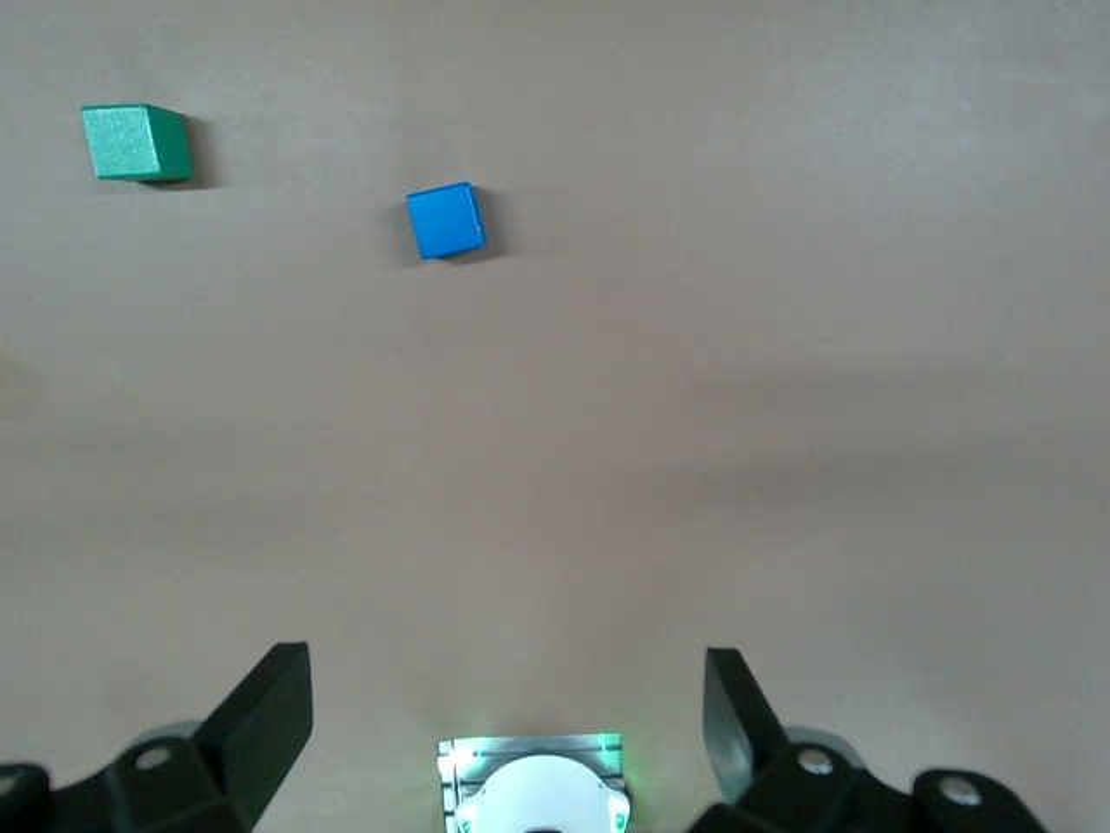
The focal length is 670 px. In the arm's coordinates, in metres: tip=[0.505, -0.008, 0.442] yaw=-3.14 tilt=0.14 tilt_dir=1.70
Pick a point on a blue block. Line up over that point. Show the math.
Blue block: at (444, 212)
Spot straight below the gripper: (532, 359)
Offset right in the picture ≈ -0.065 m
Offset up in the picture ≈ 0.123 m
Picture right, in the arm's axes = (cos(yaw), sin(yaw)) = (cos(-3.14), sin(-3.14)) = (-1.000, -0.002)
Picture up, in the arm's axes = (-sin(yaw), cos(yaw)) = (0.002, -1.000)
Move = offset right × picture right + offset up × picture up = -0.065 × (-1.000, -0.002) + 0.123 × (0.002, -1.000) = (0.065, -0.123) m
New position = tip + move = (0.505, -0.008) + (0.065, -0.123) = (0.570, -0.131) m
Distance to move = √(0.065² + (-0.123)²) = 0.139 m
Lined up already (within 0.02 m)? 0.139 ≥ 0.02, so no
